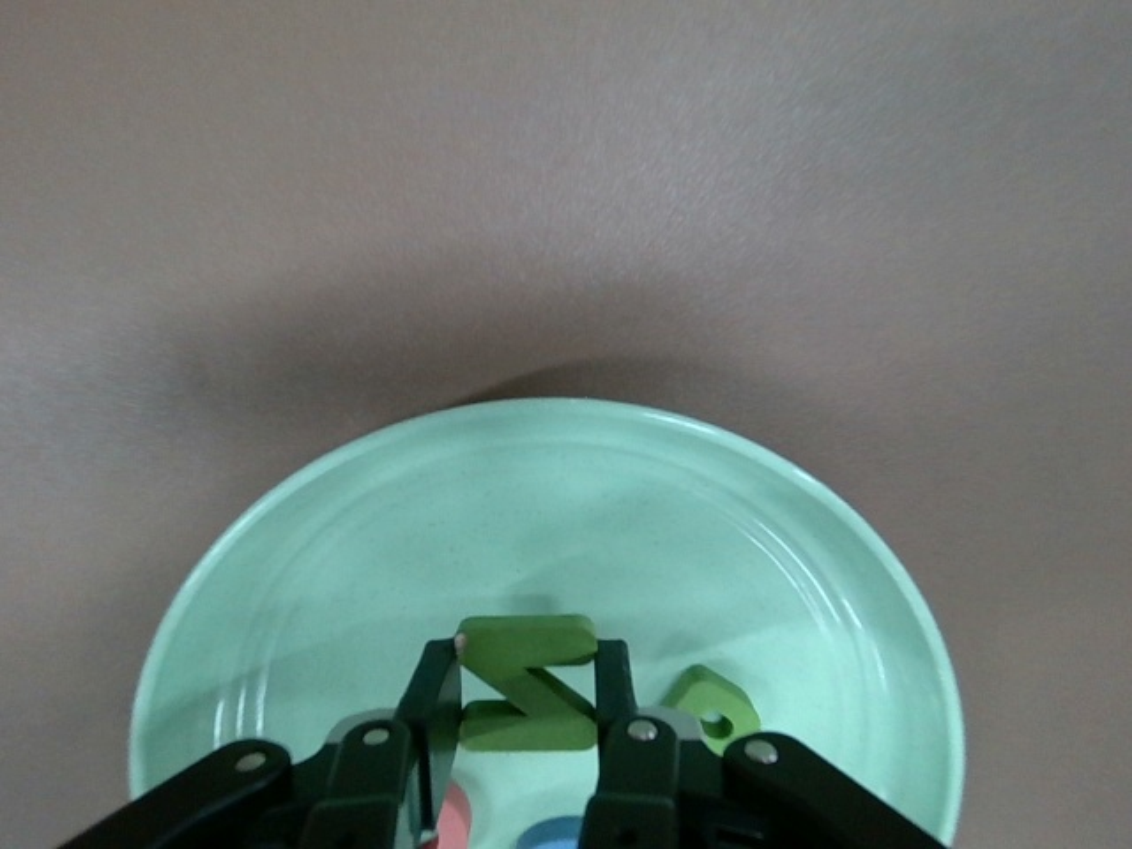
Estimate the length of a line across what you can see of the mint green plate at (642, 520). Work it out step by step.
Physical size ≈ 16.9 cm
Edges: (184, 586), (938, 630)
Apparent size = √((938 - 184)² + (630 - 586)²) = 755 px
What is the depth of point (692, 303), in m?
0.165
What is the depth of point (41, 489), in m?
0.173
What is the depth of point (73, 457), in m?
0.171
